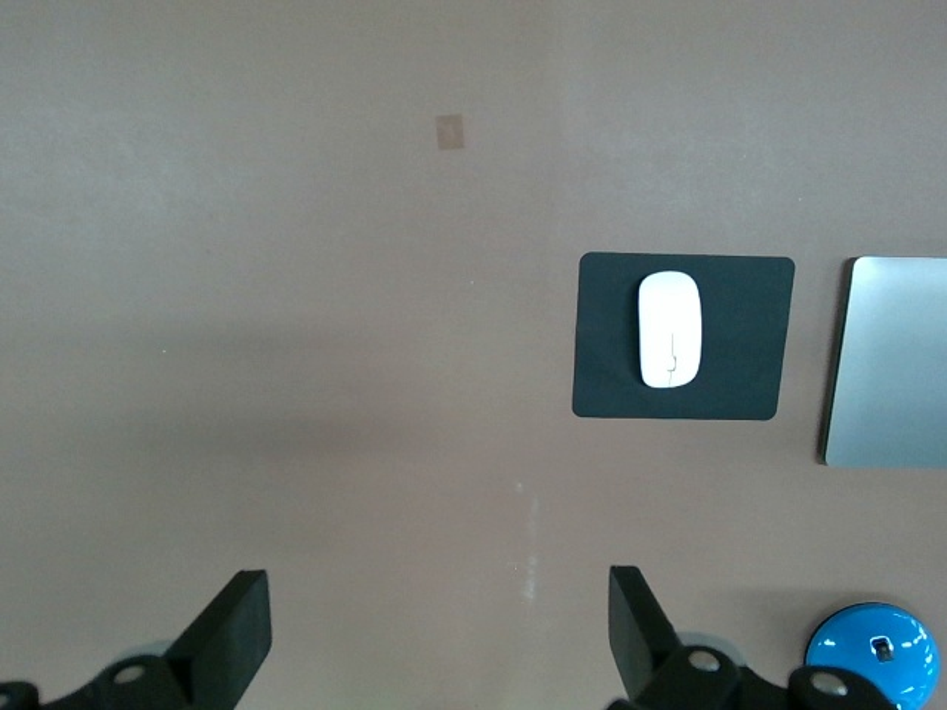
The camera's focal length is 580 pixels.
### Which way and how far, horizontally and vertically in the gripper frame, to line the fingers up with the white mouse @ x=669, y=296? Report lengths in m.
It's 0.188m right and 0.090m up in the gripper's frame.

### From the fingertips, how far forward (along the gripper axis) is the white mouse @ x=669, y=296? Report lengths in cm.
38.0cm from the fingertips.

